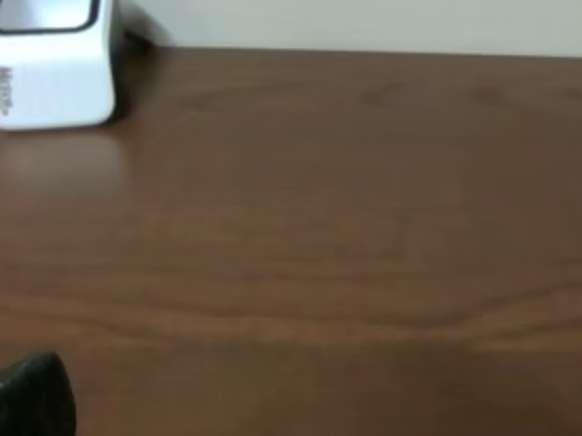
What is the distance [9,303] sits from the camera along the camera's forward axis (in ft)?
1.196

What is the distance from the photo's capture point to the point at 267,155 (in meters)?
0.461

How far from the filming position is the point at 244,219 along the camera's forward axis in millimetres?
407

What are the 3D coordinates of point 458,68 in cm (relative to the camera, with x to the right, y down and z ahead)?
(14.1, -12.5, 55.7)

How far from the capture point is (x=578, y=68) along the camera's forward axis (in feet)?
1.803

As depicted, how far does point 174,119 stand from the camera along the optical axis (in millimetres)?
505

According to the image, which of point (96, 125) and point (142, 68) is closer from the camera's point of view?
point (96, 125)

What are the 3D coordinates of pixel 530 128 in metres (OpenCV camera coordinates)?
(0.173, -0.064, 0.474)

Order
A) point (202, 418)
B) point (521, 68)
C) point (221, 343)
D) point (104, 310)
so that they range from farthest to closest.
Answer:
1. point (521, 68)
2. point (104, 310)
3. point (221, 343)
4. point (202, 418)

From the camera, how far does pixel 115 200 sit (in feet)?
1.413

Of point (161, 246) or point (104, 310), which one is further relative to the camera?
point (161, 246)

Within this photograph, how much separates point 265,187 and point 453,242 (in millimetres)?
123

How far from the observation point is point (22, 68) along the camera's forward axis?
1.563 feet

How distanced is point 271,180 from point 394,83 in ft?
0.533

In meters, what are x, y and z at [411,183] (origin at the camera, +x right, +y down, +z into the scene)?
(0.077, -0.022, 0.427)

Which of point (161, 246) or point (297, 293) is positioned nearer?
point (297, 293)

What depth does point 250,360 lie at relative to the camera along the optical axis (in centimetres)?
32.3

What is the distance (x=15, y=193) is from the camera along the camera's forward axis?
44.1 centimetres

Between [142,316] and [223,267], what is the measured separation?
4.7 centimetres

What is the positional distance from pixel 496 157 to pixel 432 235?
0.321 feet

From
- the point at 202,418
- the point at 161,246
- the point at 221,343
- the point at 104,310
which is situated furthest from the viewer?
the point at 161,246

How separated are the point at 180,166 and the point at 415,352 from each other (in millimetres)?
209

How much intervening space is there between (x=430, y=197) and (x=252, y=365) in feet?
0.517
